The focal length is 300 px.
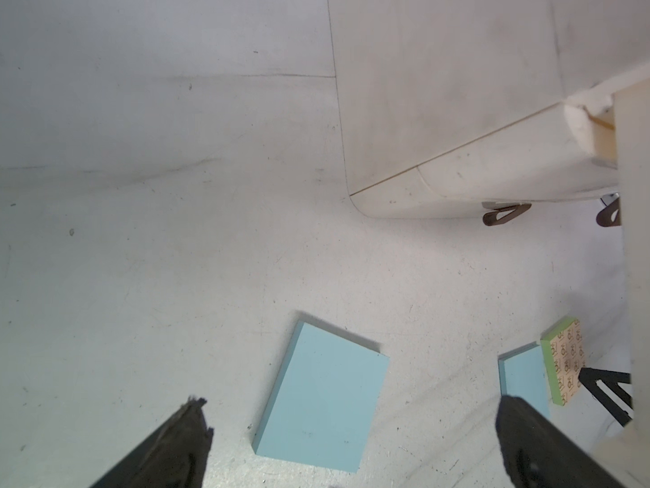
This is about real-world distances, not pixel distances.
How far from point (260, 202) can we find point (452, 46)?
13.7 centimetres

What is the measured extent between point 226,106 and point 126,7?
0.221 ft

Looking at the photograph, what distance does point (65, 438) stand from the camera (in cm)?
15.3

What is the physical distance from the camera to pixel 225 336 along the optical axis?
0.189 metres

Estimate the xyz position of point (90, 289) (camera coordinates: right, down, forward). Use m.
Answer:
(-0.118, 0.022, 0.161)

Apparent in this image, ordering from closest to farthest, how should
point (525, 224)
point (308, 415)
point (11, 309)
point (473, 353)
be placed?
point (11, 309) < point (308, 415) < point (473, 353) < point (525, 224)

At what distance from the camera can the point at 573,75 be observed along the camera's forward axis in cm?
10.0

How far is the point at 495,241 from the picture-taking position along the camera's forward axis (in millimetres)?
322

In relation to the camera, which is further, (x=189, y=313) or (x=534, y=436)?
(x=189, y=313)

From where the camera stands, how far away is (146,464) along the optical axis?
7.0 cm

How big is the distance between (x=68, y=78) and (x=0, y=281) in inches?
3.84

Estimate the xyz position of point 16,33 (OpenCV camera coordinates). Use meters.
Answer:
(-0.148, -0.095, 0.154)

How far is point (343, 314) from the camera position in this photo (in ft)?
0.746

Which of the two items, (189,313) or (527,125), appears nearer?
(527,125)

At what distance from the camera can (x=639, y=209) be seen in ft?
0.332

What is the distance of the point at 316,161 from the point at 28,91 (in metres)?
0.155

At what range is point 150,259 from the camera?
17.3 centimetres

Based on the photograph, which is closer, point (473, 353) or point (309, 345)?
point (309, 345)

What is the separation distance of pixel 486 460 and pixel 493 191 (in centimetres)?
26.9

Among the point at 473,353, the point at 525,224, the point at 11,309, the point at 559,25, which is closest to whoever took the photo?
the point at 559,25

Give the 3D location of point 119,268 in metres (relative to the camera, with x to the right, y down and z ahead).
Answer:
(-0.108, 0.012, 0.167)

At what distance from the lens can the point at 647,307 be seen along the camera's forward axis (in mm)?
101

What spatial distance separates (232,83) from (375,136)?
0.100 meters
